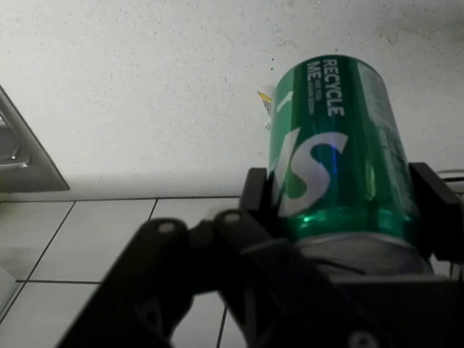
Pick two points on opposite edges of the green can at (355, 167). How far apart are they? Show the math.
True size ≈ 5.1 cm
Edges: (272, 186), (405, 157)
Apparent size = √((405 − 272)² + (186 − 157)²) = 136 px
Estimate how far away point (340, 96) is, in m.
0.164
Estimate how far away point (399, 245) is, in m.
0.123
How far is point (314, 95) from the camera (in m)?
0.168
